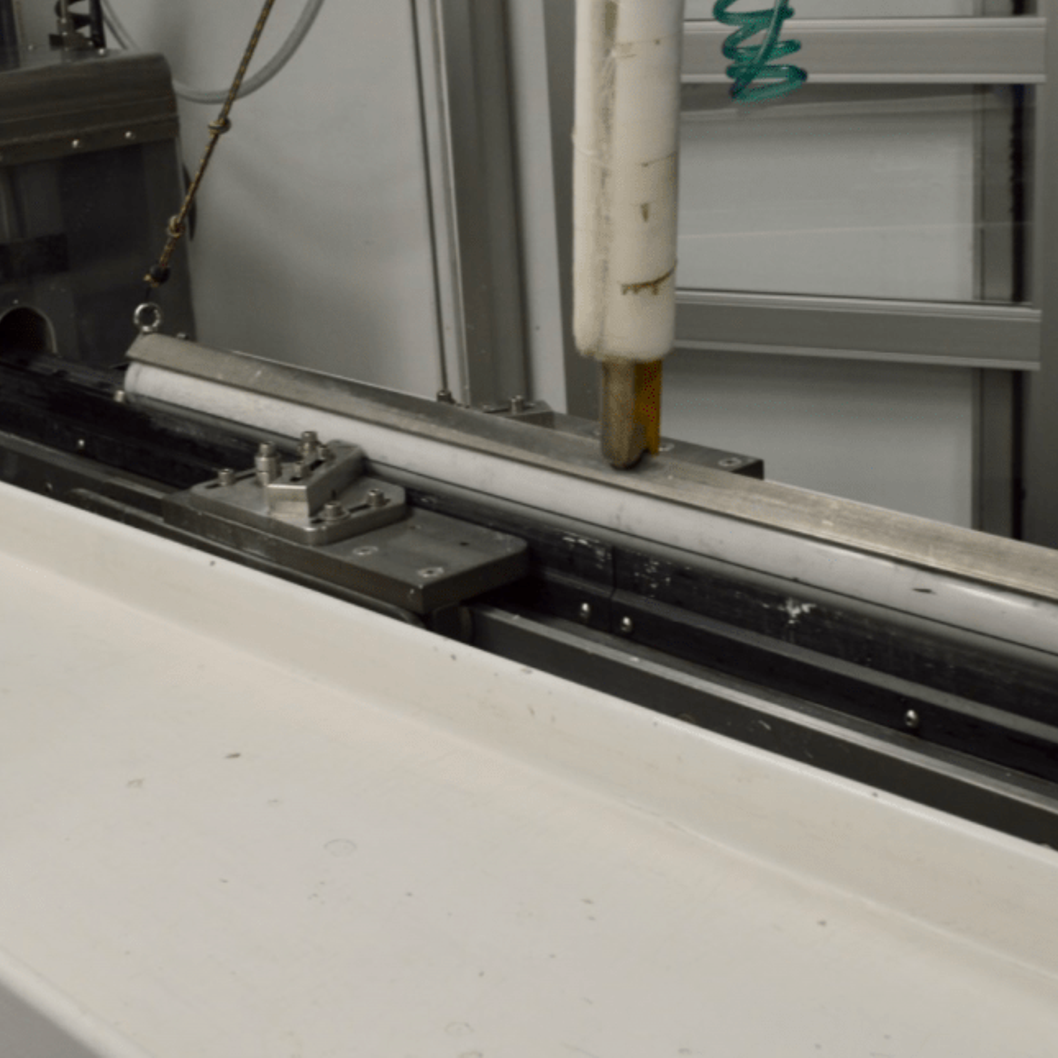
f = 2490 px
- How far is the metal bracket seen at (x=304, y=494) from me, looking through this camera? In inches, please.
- 120.5 inches
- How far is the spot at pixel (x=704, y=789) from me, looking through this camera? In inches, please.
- 104.6 inches
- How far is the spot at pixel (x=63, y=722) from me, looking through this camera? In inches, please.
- 115.0 inches
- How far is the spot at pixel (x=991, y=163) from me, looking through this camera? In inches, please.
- 159.9 inches
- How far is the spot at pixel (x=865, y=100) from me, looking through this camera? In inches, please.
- 162.2 inches
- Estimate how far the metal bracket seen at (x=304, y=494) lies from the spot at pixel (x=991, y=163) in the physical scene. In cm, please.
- 153.6 centimeters
